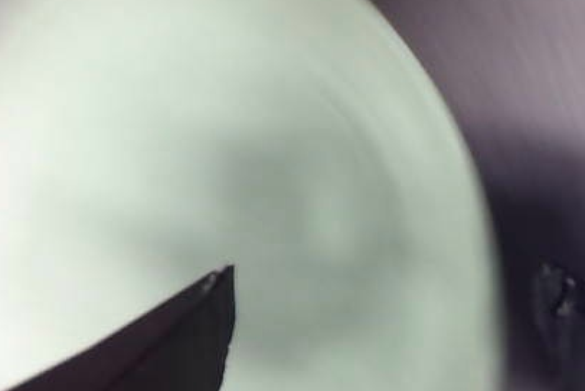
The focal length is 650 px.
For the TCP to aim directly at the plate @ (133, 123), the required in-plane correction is 80 millimetres to the left and 8 millimetres up.
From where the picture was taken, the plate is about 207 millimetres away.
